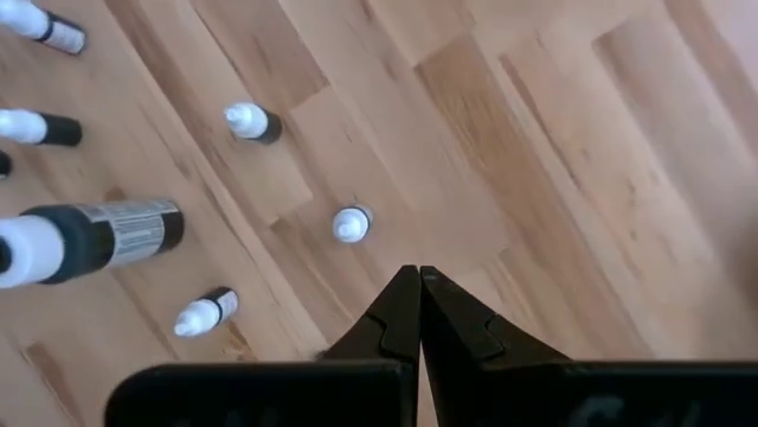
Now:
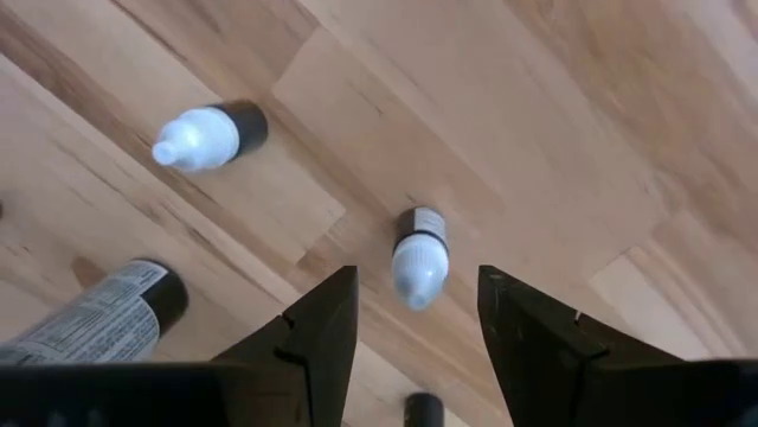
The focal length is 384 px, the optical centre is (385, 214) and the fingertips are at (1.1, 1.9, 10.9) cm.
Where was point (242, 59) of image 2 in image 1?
[278, 89]
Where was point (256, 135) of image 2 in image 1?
[274, 132]
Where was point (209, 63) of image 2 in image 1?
[257, 85]
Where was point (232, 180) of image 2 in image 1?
[247, 160]
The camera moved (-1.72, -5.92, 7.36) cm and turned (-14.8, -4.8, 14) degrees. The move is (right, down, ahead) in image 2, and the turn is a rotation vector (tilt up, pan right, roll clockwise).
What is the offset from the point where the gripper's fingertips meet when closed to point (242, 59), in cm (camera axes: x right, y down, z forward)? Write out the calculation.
Match in image 1: (278, 89)
Lens distortion: small
With the camera's turn undone = (278, 89) rotated by (14.8, 4.8, -14) degrees = (259, 3)
Disparity in y = 3 - 59 = -56 px
Pixels from centre = 3 - 214 = -211 px
Depth = (focal length * move down - pixels from centre * move ahead) / disparity = (384 * (-5.92) - (-211) * 7.36) / (-56) = (-2273.28 - (-1552.96)) / (-56) = -720.32 / (-56) = 12.9 cm
Right of the camera = (x - centre x) * depth / focal length = (242 - 385) * 12.9 / 384 = -4.8 cm
Down from the camera = (y - centre y) * depth / focal length = (59 - 214) * 12.9 / 384 = -5.2 cm
From the fingertips = (right, down, depth) - fingertips = (-4.8, -5.2, 12.9) - (1.1, 1.9, 10.9) = (-5.9, -7.1, 2.0) cm
Would closing now pinch that exact spot? no
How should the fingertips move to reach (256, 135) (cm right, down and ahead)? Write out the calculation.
Match in image 1: (274, 132)
Lens distortion: small
With the camera's turn undone = (274, 132) rotated by (14.8, 4.8, -14) degrees = (270, 53)
Disparity in y = 53 - 135 = -82 px
Pixels from centre = 53 - 214 = -161 px
Depth = (focal length * move down - pixels from centre * move ahead) / disparity = (384 * (-5.92) - (-161) * 7.36) / (-82) = (-2273.28 - (-1184.96)) / (-82) = -1088.32 / (-82) = 13.3 cm
Right of the camera = (x - centre x) * depth / focal length = (256 - 385) * 13.3 / 384 = -4.5 cm
Down from the camera = (y - centre y) * depth / focal length = (135 - 214) * 13.3 / 384 = -2.7 cm
From the fingertips = (right, down, depth) - fingertips = (-4.5, -2.7, 13.3) - (1.1, 1.9, 10.9) = (-5.6, -4.6, 2.4) cm
Would closing now pinch that exact spot? no
